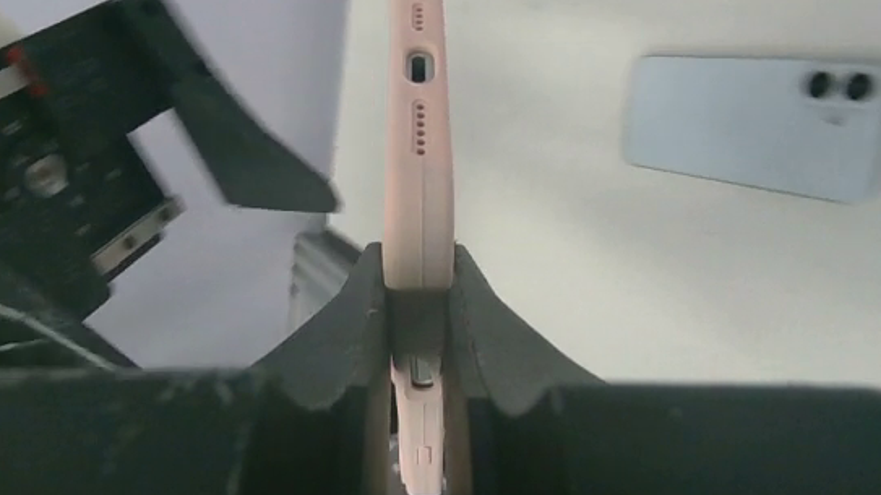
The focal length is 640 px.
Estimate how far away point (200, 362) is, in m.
0.807
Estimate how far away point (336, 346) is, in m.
0.085
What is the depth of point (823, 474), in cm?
3.1
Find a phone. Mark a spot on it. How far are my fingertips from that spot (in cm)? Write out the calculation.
Where the fingertips would meet: pixel (419, 255), depth ≈ 14.9 cm
Phone: pixel (803, 127), depth ≈ 32.4 cm
Ahead = object depth - fingertip depth = 32.4 - 14.9 = 17.5 cm
Right of the fingertips ≈ 19.7 cm
Down from the fingertips ≈ -4.5 cm
Total distance = √(ahead² + right² + down²) = √(17.5² + 19.7² + (-4.5)²) = 26.7 cm
